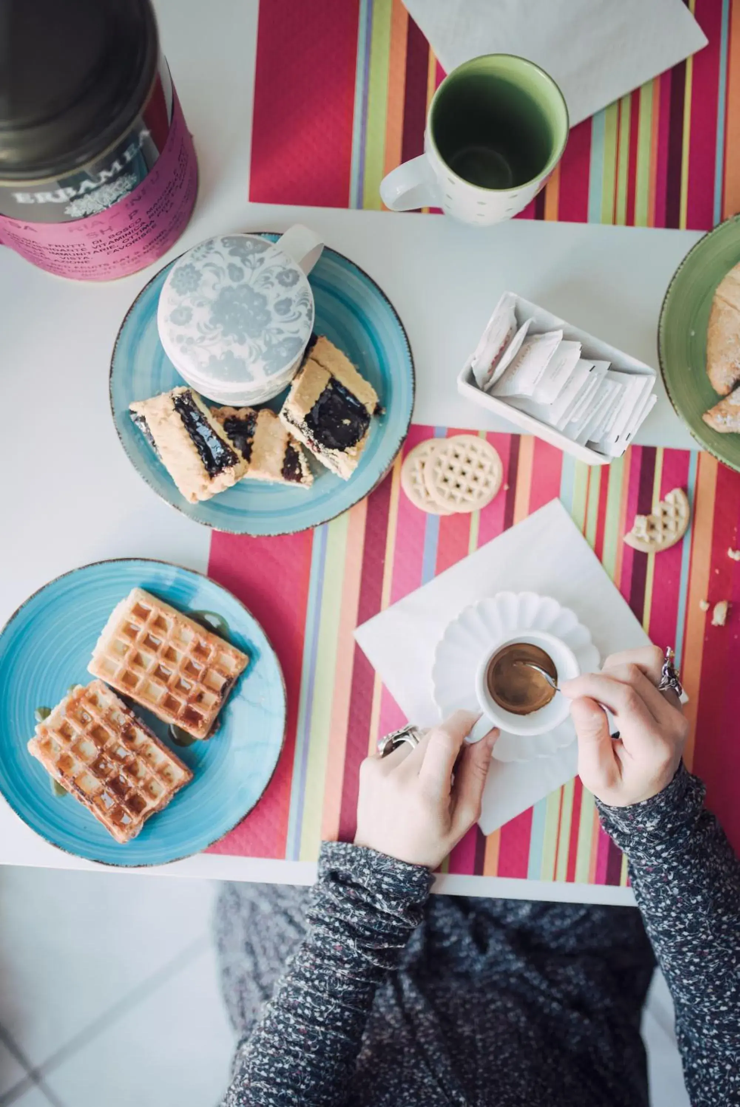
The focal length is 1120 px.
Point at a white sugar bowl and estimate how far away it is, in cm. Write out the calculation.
Position in the image: (239, 314)
Edge pixels: (199, 392), (297, 224)
Size in the image = sqrt((297 - 199)^2 + (392 - 224)^2) = 194 px
Real size: about 11.4 cm
Distance = focal length * real size / size in the image = 1120 * 11.4 / 194 = 65.8 cm
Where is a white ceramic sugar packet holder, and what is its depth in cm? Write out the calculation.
Position in the image: (588, 352)
Edge pixels: (458, 381), (655, 377)
Size in the image = sqrt((655 - 458)^2 + (381 - 377)^2) = 197 px
Real size: about 12.7 cm
Distance = focal length * real size / size in the image = 1120 * 12.7 / 197 = 72.2 cm
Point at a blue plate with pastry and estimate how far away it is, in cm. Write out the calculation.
Position in the image: (276, 431)
Edge pixels: (114, 349), (406, 424)
Size in the image = sqrt((406 - 114)^2 + (424 - 349)^2) = 301 px
Real size: about 19.8 cm
Distance = focal length * real size / size in the image = 1120 * 19.8 / 301 = 73.7 cm
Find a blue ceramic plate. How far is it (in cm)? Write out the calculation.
Position in the image: (253, 498)
Edge pixels: (124, 445), (412, 365)
Size in the image = sqrt((412 - 124)^2 + (445 - 365)^2) = 299 px
Real size: about 20.1 cm
Distance = focal length * real size / size in the image = 1120 * 20.1 / 299 = 75.3 cm
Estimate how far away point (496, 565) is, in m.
0.782
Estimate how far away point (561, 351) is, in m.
0.707
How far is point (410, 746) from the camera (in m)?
0.762
